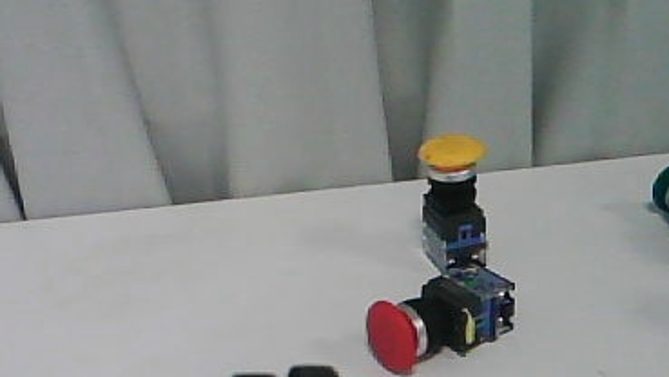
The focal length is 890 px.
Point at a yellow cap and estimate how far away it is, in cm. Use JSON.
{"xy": [446, 151], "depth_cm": 52.2}
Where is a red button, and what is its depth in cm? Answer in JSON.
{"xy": [390, 328], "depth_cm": 44.9}
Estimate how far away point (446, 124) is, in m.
0.65
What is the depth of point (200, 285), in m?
0.57
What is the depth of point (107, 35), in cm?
61.7
